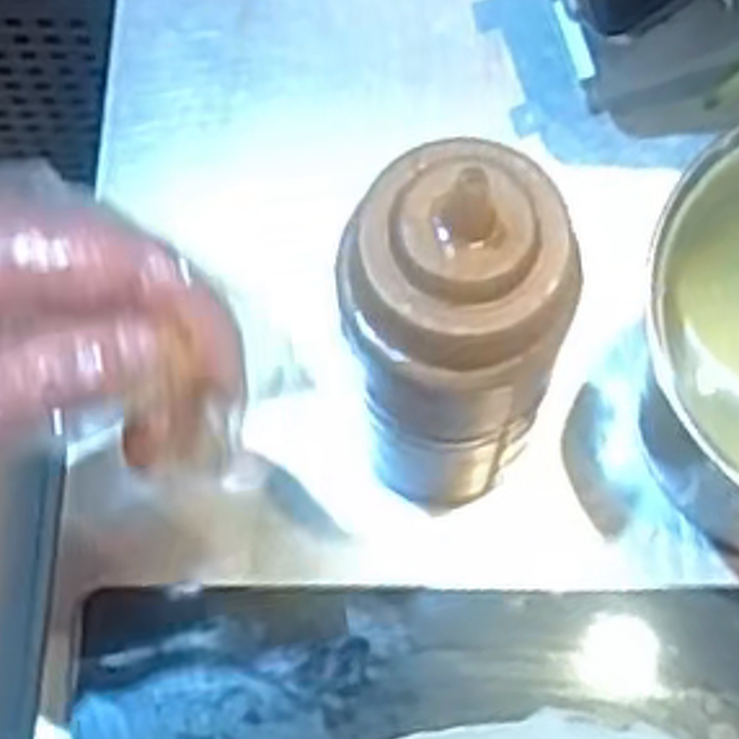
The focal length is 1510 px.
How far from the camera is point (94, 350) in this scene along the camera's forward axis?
1.124ft

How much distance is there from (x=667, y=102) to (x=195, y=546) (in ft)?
0.80

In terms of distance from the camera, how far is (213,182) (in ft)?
1.89

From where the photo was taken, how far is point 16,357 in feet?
1.11

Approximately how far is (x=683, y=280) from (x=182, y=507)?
0.19 metres

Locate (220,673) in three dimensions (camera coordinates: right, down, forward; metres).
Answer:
(-0.047, 0.097, 0.482)

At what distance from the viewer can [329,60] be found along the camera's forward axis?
1.874ft

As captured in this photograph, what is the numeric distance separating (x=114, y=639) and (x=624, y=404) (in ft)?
0.62

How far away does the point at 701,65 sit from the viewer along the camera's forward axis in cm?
57.7

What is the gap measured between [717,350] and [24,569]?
0.38m

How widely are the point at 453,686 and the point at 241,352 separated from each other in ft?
0.55

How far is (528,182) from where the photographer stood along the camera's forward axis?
0.39m

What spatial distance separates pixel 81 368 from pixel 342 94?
0.26 metres

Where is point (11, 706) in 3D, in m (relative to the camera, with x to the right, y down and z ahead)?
(-0.174, 0.164, 0.739)

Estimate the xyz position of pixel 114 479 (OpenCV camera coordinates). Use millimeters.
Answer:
(-88, 38, 528)

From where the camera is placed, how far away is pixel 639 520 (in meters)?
0.52

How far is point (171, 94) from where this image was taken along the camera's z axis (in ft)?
1.89

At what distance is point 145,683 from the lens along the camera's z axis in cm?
48.2
